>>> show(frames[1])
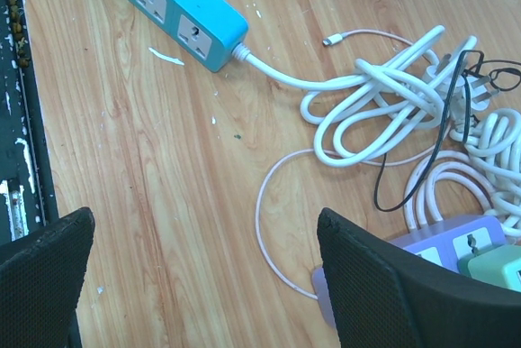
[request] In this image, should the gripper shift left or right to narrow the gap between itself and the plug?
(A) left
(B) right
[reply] (B) right
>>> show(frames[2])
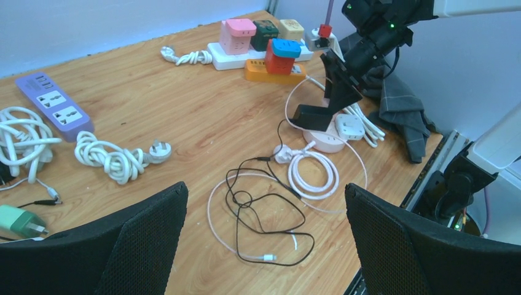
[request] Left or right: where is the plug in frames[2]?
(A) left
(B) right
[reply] (A) left
